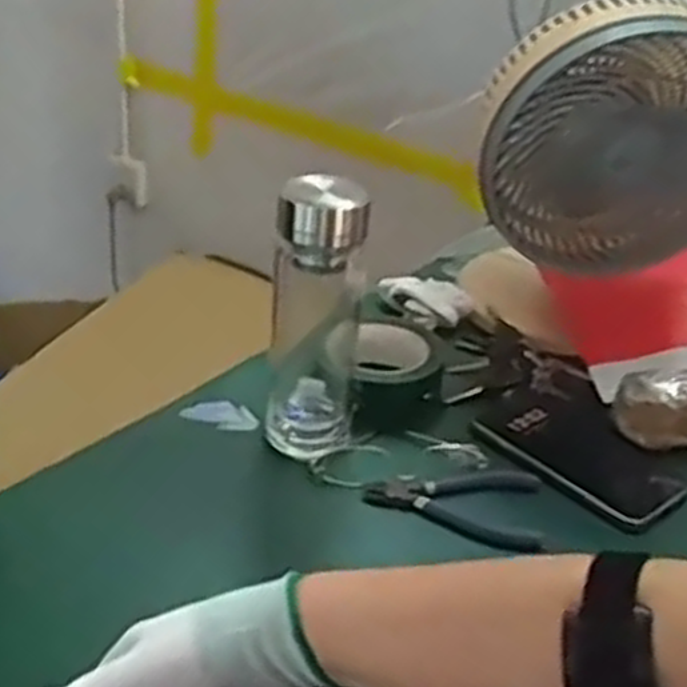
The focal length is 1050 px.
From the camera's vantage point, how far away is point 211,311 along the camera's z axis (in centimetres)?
152.2

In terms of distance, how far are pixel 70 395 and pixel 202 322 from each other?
0.700ft

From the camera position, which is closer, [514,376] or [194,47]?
[514,376]

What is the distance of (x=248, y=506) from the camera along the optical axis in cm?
76.8

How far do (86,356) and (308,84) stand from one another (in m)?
0.534

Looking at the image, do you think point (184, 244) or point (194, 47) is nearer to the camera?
point (194, 47)

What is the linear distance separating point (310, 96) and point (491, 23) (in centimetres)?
40.9

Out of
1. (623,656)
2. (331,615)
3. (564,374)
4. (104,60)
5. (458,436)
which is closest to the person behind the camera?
(623,656)

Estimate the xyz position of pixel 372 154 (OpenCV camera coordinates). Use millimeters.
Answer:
(41, -266, 1472)

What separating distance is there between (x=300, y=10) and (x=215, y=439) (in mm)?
858

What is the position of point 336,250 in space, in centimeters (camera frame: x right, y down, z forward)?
(-0.5, -6.4, 71.6)

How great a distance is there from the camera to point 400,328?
0.876 m

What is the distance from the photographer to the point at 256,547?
752 mm

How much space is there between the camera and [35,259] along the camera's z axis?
209.8 cm

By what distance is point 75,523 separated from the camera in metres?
0.741

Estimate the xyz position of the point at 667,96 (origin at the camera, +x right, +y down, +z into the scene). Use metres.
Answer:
(0.248, -0.189, 0.805)

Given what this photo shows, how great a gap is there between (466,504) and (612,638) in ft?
1.103

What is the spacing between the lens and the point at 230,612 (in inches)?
19.82

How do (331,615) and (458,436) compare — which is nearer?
(331,615)

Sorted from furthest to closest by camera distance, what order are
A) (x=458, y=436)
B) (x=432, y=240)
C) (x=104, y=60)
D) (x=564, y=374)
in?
(x=104, y=60) > (x=432, y=240) > (x=564, y=374) > (x=458, y=436)

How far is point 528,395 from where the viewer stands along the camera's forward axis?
88.1cm

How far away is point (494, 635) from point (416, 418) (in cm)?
38.2

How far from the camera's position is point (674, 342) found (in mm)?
939
